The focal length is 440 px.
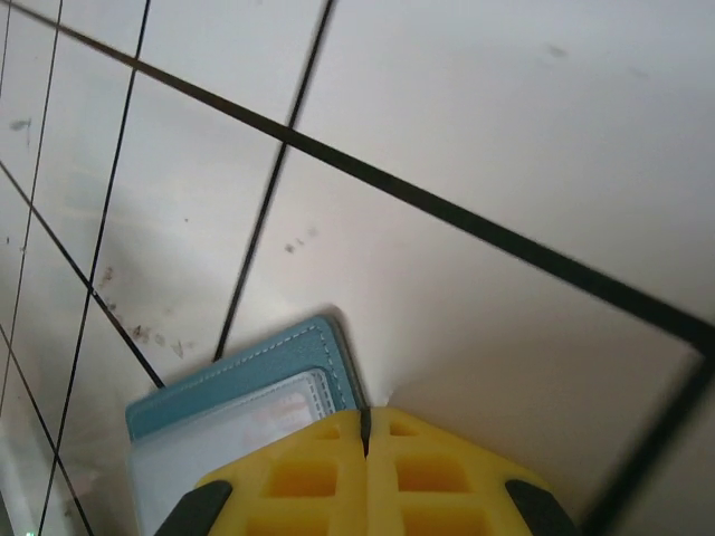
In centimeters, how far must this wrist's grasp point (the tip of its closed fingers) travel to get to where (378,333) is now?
2.2

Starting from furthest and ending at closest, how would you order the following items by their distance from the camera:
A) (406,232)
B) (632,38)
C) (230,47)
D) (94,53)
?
(94,53) > (230,47) > (406,232) > (632,38)

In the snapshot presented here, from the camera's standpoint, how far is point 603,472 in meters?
0.070

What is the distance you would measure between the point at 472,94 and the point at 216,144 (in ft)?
0.279

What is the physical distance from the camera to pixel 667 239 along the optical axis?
6.4 centimetres

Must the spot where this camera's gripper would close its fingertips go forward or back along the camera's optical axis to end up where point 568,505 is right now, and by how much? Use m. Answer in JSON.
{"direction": "back", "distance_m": 0.020}

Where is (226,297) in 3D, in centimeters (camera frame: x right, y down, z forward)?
(-4.0, 0.8, 13.4)

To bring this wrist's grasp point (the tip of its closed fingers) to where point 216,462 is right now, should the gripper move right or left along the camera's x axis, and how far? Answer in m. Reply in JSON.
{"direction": "left", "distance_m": 0.042}

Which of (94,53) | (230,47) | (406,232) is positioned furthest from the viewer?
(94,53)

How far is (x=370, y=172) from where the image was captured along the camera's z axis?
0.099 meters

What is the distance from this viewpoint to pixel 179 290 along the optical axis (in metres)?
0.151

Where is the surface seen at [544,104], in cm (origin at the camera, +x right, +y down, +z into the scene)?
(3.2, -2.9, 7.5)

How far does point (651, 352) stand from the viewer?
0.215 feet

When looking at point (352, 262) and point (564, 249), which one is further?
point (352, 262)

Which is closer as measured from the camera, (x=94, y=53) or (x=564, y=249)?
(x=564, y=249)

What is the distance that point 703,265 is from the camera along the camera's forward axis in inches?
2.42

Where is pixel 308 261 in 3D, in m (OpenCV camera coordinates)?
(-0.012, -0.003, 0.111)

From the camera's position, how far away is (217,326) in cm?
13.7

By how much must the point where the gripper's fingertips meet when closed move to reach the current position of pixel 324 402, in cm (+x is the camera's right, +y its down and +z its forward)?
(-1.0, -0.4, 1.0)

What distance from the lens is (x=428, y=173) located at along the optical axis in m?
0.090

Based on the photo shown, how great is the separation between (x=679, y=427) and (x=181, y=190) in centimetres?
14.7

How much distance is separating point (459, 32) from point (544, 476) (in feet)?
0.273

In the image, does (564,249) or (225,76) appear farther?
(225,76)

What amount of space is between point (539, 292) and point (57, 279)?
0.798 feet

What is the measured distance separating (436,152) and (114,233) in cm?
15.2

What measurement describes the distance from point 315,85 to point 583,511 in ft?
0.346

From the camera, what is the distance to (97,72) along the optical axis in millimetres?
196
